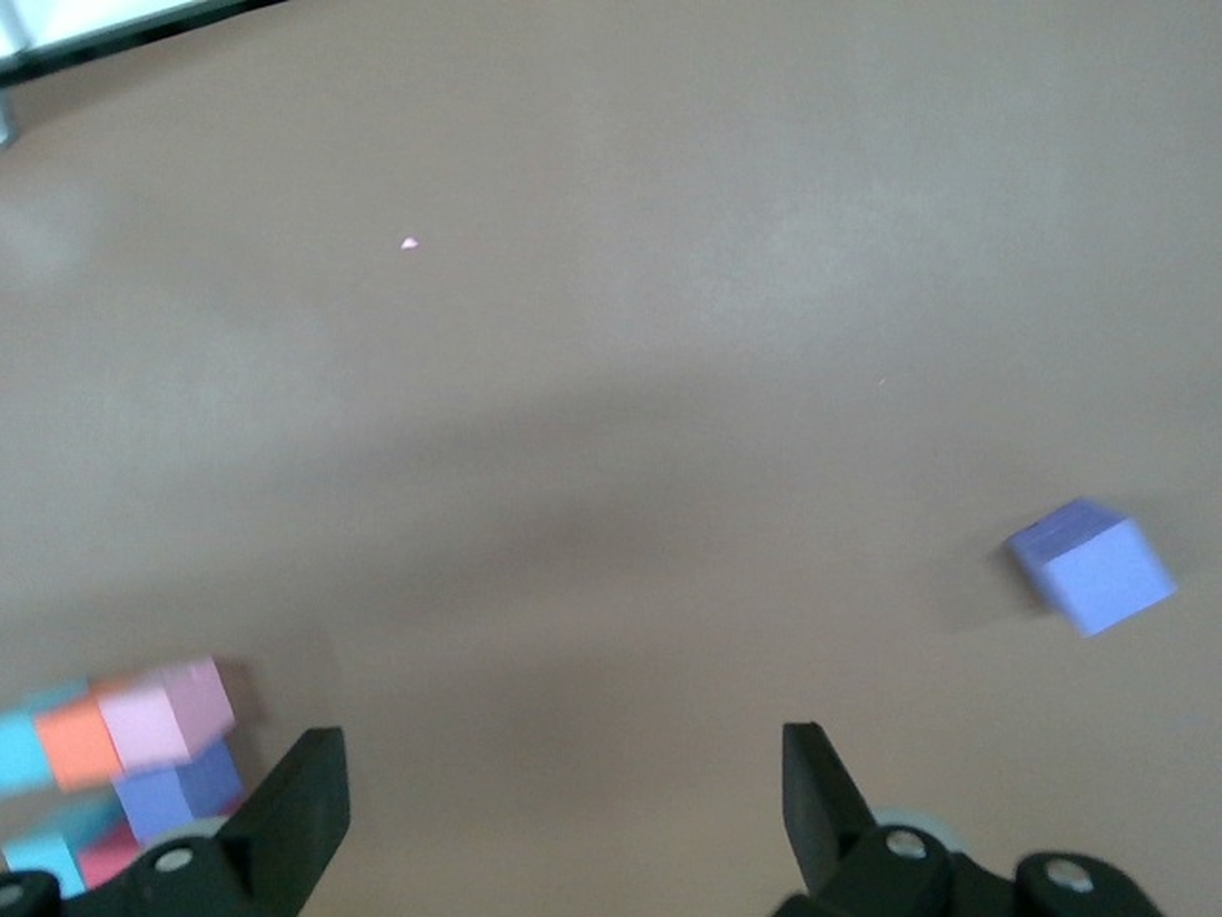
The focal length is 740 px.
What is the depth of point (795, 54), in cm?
48.7
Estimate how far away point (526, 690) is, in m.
0.598
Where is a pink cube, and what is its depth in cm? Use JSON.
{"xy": [167, 715], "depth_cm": 57.3}
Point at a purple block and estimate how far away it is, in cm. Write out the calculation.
Pixel: (163, 801)
Edge pixels: (171, 768), (191, 819)
Size in the image = sqrt((191 - 171)^2 + (819 - 768)^2) = 55 px
True size ≈ 4.6 cm
Distance = focal length * true size / size in the image = 740 * 4.6 / 55 = 61.9 cm
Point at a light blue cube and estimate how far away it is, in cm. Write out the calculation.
Pixel: (1089, 558)
Edge pixels: (1058, 510), (1125, 618)
Size in the image = sqrt((1125 - 1058)^2 + (618 - 510)^2) = 127 px
True size ≈ 8.1 cm
Distance = focal length * true size / size in the image = 740 * 8.1 / 127 = 47.2 cm
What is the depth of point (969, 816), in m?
0.575
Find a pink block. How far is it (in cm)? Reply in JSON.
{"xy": [111, 854], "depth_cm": 61.8}
